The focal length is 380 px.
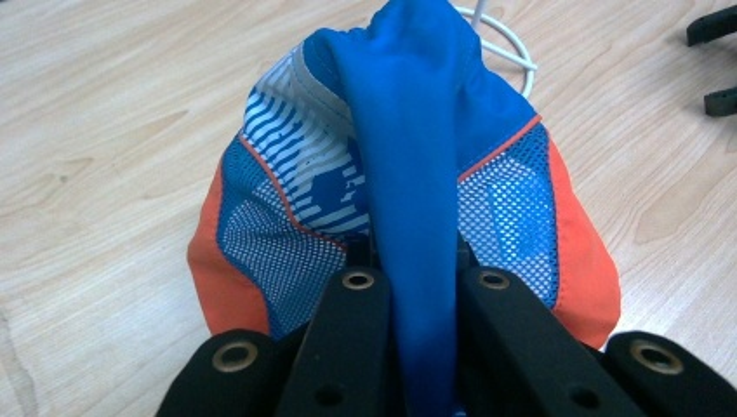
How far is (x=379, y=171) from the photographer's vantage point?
0.277 feet

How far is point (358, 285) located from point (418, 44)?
6.7 cm

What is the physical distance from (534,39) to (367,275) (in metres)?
0.35

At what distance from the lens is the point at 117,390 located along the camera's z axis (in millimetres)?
203

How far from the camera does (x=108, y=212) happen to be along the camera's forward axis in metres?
0.25

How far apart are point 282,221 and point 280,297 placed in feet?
0.07

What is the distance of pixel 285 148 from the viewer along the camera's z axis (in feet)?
0.35

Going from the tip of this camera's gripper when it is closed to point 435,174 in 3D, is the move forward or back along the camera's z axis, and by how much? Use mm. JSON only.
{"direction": "back", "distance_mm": 30}

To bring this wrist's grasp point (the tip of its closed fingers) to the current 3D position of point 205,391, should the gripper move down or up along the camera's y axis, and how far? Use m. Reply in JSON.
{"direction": "down", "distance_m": 0.018}

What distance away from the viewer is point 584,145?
0.29m

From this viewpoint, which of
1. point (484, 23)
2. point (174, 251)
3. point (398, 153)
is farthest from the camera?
point (484, 23)

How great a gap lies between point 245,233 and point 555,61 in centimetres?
32.8

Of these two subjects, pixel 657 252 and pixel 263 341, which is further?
pixel 657 252

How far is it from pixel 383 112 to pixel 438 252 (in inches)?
1.35

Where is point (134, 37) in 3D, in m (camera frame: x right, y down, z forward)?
(-0.196, -0.144, 0.313)

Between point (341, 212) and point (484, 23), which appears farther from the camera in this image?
point (484, 23)

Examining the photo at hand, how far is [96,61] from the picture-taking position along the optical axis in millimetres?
300

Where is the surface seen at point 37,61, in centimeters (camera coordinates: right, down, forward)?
(-26.2, -11.6, 29.6)

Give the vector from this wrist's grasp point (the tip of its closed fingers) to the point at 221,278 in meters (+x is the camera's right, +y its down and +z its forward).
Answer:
(-0.056, 0.014, 0.004)

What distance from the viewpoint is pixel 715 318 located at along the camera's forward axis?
0.782 feet

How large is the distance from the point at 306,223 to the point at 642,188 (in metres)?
0.28

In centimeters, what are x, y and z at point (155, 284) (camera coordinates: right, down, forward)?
(-13.0, 4.6, 22.8)

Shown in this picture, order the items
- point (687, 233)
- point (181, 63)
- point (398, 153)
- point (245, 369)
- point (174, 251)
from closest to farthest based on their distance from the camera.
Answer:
point (245, 369), point (398, 153), point (174, 251), point (687, 233), point (181, 63)

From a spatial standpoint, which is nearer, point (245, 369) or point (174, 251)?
point (245, 369)

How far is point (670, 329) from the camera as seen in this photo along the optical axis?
23.4cm

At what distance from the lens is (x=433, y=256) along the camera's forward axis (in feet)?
0.26

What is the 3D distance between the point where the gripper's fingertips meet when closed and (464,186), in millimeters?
24
